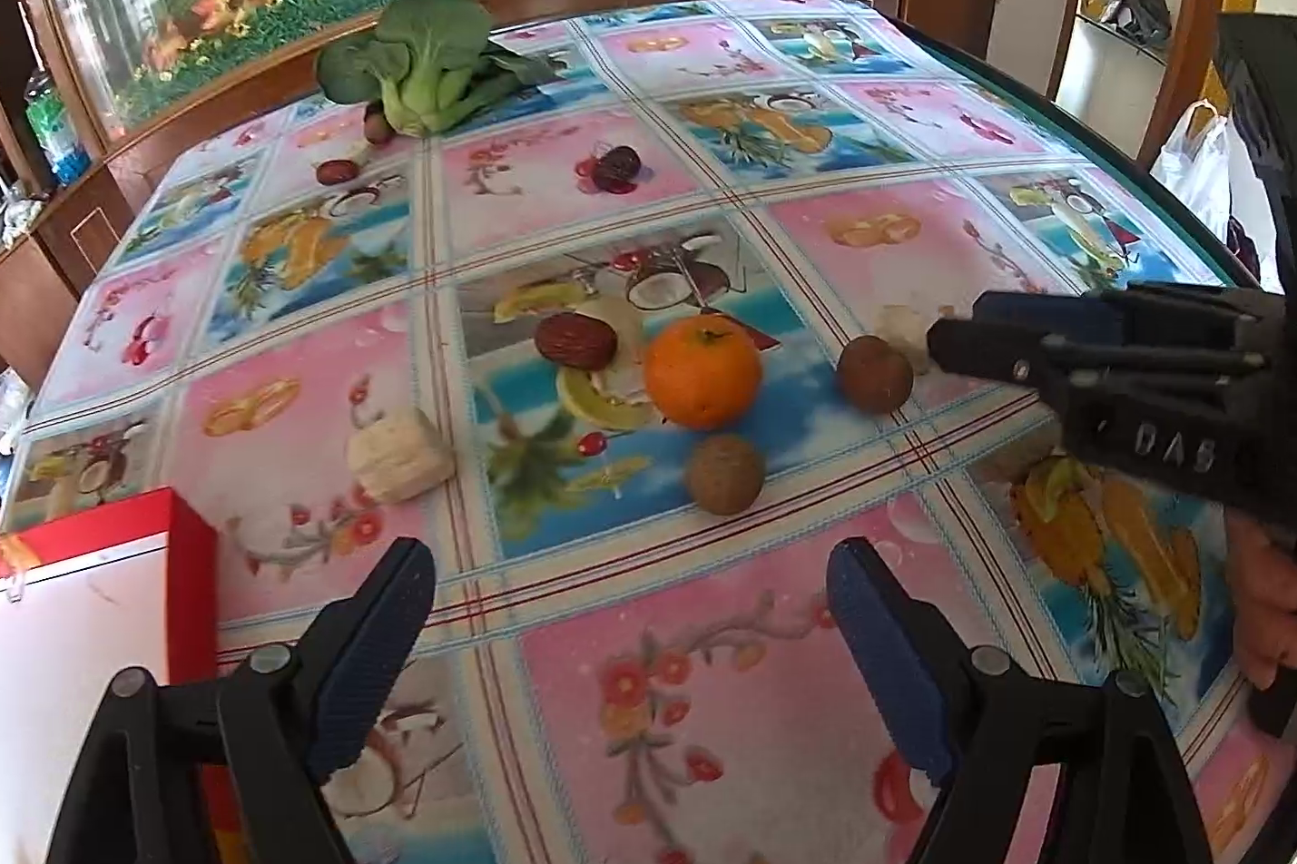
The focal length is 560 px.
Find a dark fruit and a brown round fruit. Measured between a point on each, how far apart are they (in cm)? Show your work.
Dark fruit: pixel (571, 341), depth ~ 17.6 cm
Brown round fruit: pixel (873, 374), depth ~ 15.0 cm
Difference across the image ~ 8.9 cm
Depth difference = 17.6 - 15.0 = 2.6 cm
Distance = sqrt(difference across the image**2 + depth difference**2) = sqrt(8.9**2 + 2.6**2) = 9.3 cm
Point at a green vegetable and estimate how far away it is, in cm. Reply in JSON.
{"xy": [430, 63], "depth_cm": 28.3}
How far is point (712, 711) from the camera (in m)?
0.115
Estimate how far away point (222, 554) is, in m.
0.147
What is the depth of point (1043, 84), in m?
0.980
